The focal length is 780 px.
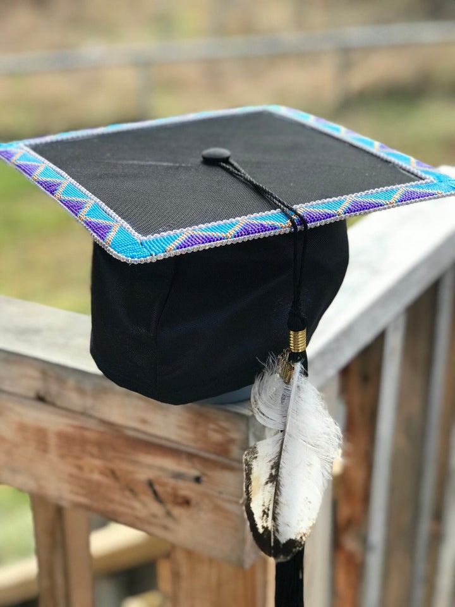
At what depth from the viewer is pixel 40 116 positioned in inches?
244

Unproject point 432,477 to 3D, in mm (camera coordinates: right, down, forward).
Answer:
(391, 331, 1488)

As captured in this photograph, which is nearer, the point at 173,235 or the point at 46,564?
the point at 173,235

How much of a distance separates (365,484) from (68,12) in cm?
892

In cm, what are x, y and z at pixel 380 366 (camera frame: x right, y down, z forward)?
(24, 10, 121)

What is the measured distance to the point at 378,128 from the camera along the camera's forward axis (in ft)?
20.0

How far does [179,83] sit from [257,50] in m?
0.83

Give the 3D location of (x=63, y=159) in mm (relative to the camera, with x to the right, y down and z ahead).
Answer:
(-170, -149, 808)

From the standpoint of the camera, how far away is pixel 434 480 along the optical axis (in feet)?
5.07

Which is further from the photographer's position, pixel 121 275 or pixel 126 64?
pixel 126 64

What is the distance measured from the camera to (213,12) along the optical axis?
9547 millimetres

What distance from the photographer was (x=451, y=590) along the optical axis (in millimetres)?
1654

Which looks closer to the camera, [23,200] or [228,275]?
[228,275]

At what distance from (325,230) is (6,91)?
591cm

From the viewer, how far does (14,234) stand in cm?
458

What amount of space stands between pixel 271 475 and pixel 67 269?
366cm

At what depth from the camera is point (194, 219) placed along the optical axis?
671mm

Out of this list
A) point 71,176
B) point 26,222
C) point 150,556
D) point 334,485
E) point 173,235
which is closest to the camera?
point 173,235

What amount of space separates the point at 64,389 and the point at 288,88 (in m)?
6.67

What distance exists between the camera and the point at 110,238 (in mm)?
642

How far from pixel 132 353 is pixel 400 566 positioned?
99 centimetres

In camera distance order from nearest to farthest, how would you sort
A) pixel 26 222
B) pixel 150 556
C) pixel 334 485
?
pixel 334 485 → pixel 150 556 → pixel 26 222

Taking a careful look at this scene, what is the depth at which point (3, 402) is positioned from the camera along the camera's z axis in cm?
93
